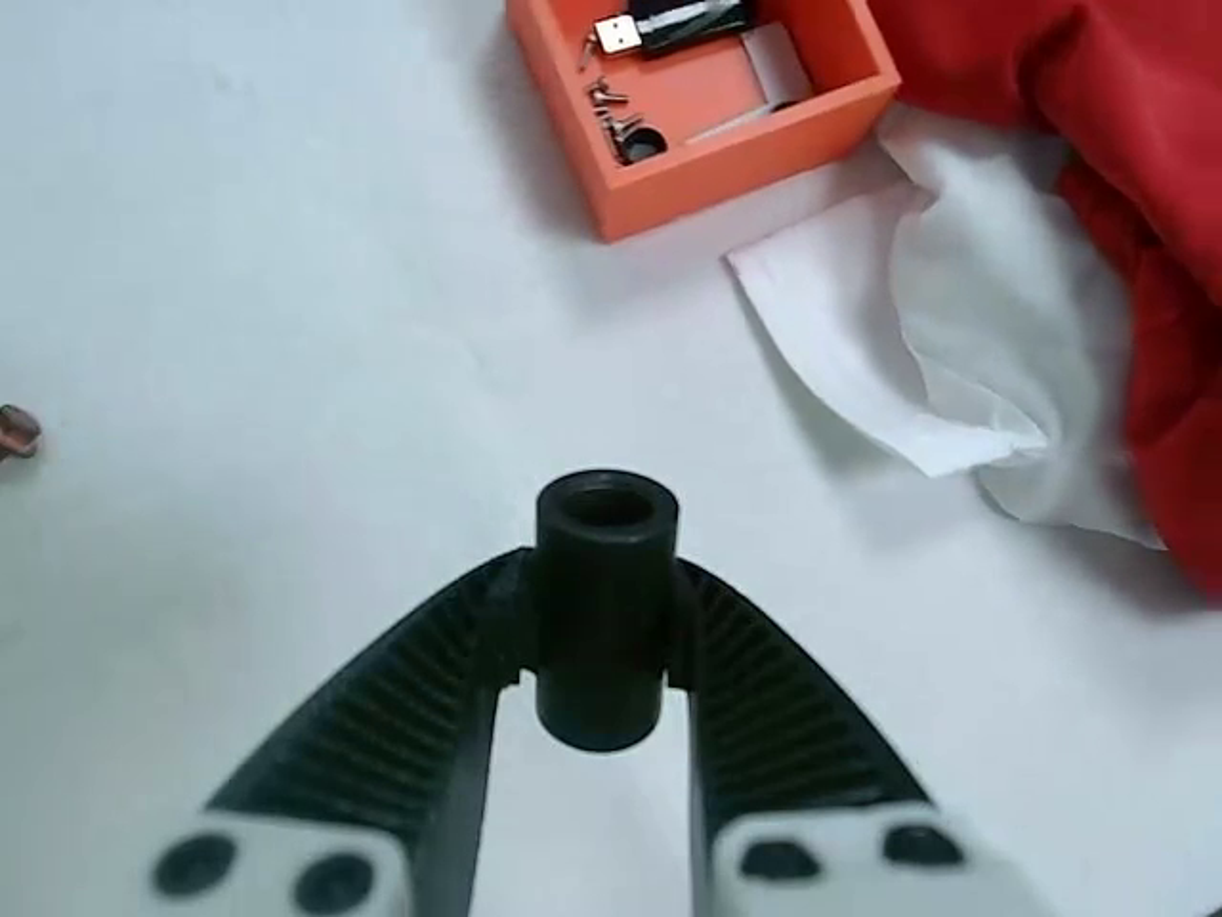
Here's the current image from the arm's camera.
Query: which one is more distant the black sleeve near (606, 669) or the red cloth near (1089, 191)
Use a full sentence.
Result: In this photo, of the black sleeve near (606, 669) and the red cloth near (1089, 191), the more distant one is the red cloth.
